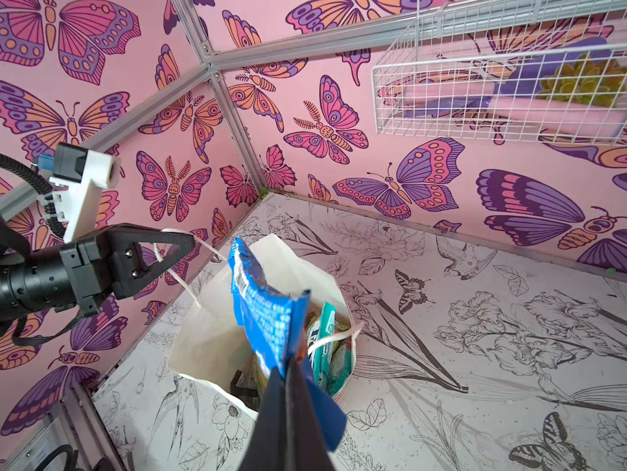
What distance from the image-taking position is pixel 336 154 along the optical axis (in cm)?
68.7

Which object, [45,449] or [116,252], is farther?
[45,449]

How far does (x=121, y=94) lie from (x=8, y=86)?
17.9 centimetres

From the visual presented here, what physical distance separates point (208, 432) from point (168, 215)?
0.491 meters

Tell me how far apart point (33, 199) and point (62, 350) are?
337mm

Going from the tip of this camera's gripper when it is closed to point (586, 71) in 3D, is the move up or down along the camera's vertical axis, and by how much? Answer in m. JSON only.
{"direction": "up", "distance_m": 0.206}

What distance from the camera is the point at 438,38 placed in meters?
0.389

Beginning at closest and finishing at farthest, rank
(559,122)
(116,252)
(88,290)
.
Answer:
1. (88,290)
2. (116,252)
3. (559,122)

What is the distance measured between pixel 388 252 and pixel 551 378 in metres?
0.315

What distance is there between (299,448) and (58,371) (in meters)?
0.809

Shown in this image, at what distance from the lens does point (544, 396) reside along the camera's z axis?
0.432 metres

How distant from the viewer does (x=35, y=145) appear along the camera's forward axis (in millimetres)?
438

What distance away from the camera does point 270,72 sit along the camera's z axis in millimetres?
615

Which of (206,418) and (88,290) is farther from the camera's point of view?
(206,418)

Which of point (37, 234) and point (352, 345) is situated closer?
point (352, 345)

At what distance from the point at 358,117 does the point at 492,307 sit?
43.0cm

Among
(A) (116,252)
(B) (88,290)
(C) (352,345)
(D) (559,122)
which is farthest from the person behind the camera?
(C) (352,345)

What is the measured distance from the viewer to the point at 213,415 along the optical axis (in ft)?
1.630

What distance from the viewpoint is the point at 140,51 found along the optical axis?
54.3cm

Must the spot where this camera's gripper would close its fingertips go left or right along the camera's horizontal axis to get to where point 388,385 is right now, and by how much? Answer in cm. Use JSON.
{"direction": "right", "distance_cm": 13.7}

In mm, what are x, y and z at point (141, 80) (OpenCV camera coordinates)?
(-395, -333, 557)

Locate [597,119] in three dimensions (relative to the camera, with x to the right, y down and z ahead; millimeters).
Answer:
(248, -96, 263)

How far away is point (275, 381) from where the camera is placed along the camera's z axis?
83 millimetres

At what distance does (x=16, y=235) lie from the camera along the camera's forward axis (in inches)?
8.34

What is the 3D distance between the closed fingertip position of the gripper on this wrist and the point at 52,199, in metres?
0.278

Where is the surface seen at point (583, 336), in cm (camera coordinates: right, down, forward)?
(41.7, 14.6, 47.0)

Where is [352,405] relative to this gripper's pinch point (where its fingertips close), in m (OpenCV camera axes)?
(0.075, 0.220, 0.372)
